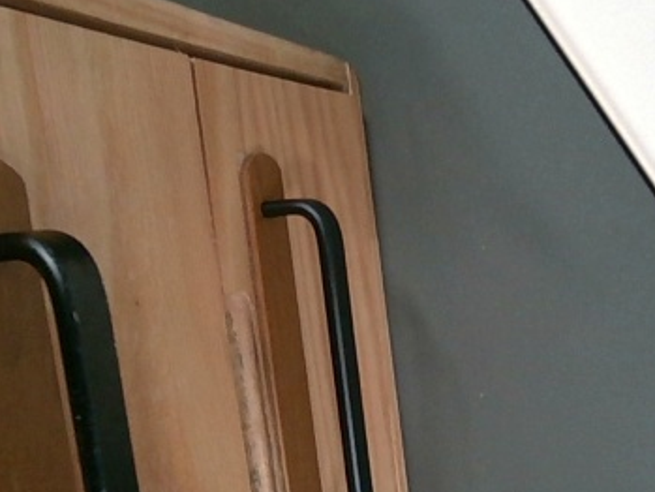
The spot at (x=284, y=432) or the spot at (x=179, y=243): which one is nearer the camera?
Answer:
The spot at (x=179, y=243).
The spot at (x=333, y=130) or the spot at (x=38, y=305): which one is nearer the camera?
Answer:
The spot at (x=38, y=305).
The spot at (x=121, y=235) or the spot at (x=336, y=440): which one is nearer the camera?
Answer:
The spot at (x=121, y=235).
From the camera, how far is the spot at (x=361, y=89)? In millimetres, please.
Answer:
440 mm.
